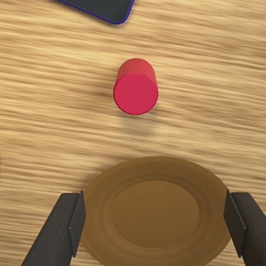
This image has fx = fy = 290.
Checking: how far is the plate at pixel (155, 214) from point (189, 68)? 17.1 centimeters
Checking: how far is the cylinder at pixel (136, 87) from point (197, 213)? 18.7 centimeters
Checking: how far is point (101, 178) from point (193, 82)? 13.3 centimeters
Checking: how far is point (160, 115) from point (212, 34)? 8.8 centimeters
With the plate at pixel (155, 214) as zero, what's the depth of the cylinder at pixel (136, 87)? -11.6 centimeters
